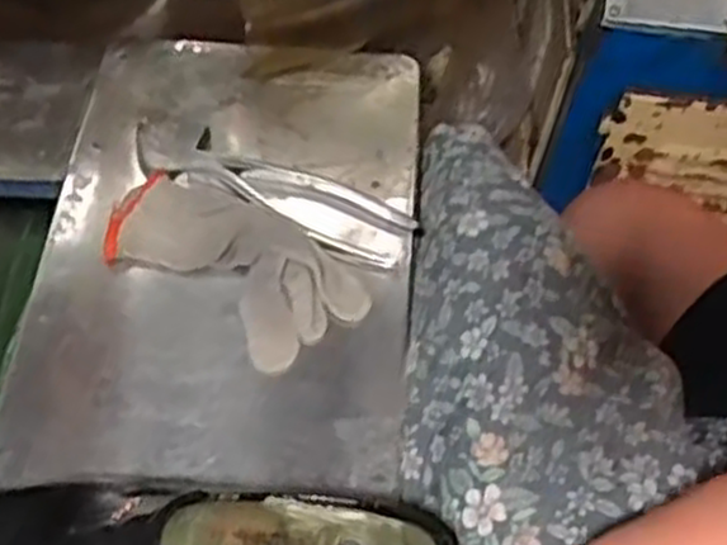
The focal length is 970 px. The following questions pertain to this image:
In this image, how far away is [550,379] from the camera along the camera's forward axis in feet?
1.62

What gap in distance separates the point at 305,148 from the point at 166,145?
90 mm

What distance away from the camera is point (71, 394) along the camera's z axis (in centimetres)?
54.1

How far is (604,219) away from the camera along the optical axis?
2.137 ft

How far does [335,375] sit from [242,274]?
8.3 centimetres

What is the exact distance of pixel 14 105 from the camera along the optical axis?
65.8 cm

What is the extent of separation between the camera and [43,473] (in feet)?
1.69

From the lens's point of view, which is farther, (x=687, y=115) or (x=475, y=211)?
(x=687, y=115)

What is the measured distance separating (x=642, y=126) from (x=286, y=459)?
2.108 ft

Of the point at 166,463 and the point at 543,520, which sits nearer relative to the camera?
the point at 543,520

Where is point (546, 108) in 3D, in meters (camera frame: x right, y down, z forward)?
(0.215, -0.193, 1.136)

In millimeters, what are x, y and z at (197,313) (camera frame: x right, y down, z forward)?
(-97, 24, 571)

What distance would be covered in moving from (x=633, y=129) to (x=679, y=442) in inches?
23.88

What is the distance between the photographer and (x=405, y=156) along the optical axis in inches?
25.60

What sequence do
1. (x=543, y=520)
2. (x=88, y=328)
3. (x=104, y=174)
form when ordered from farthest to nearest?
(x=104, y=174) > (x=88, y=328) > (x=543, y=520)

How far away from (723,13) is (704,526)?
2.414ft

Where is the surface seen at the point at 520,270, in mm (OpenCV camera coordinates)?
(85, -1, 524)

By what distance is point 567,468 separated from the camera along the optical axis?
0.46m

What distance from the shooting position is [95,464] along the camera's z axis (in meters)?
0.52

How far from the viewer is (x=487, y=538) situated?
453 millimetres

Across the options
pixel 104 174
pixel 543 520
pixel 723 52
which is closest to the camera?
pixel 543 520

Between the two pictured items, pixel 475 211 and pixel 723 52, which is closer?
pixel 475 211

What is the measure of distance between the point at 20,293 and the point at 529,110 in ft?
2.41
